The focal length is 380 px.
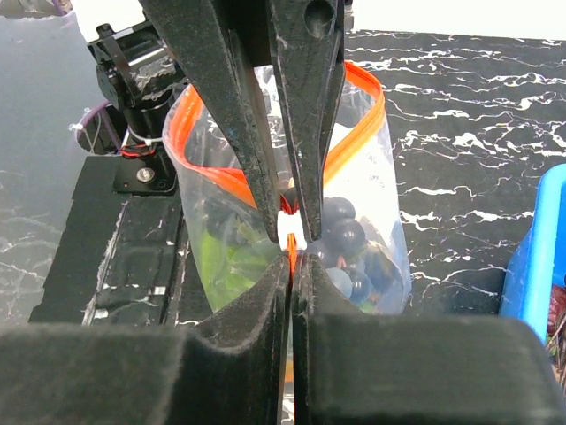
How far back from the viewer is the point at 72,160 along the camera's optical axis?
0.479 metres

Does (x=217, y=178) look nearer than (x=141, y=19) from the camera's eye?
Yes

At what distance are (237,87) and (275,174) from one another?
36 mm

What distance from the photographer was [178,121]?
222 millimetres

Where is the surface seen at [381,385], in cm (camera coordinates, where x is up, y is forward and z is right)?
(-1.4, 3.0, 0.8)

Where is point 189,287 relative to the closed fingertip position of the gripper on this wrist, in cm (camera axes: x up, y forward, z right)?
(-5.6, 24.1, -9.7)

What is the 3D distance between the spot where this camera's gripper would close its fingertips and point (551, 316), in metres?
0.284

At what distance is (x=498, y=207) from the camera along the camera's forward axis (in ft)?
1.457

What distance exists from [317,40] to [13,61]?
0.642 m

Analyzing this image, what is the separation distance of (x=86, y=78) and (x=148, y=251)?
307 mm

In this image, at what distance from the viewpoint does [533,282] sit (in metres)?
0.257

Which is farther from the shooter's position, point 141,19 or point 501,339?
point 141,19

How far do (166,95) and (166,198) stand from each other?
0.115m

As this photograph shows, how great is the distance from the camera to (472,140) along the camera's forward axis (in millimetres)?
506

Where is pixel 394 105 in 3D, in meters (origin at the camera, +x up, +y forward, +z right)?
(0.153, 0.541, 0.161)

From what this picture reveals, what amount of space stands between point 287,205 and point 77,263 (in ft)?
1.097

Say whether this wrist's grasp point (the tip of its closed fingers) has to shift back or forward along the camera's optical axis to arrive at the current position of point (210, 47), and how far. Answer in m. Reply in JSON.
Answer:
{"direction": "back", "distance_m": 0.039}

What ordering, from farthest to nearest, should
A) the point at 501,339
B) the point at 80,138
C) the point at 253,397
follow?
the point at 80,138 → the point at 253,397 → the point at 501,339

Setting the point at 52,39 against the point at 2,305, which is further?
the point at 52,39

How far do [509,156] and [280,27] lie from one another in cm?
49.1

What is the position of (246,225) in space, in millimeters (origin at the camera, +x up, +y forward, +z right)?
(-6, 187, -17)

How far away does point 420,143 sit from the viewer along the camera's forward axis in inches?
19.70

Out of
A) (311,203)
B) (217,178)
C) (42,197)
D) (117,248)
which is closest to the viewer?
(311,203)

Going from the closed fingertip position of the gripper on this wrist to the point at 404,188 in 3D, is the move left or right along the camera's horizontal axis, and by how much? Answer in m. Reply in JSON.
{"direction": "right", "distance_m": 0.144}

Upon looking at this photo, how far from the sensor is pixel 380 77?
57.5cm

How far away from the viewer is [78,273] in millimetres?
396

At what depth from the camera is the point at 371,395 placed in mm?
30
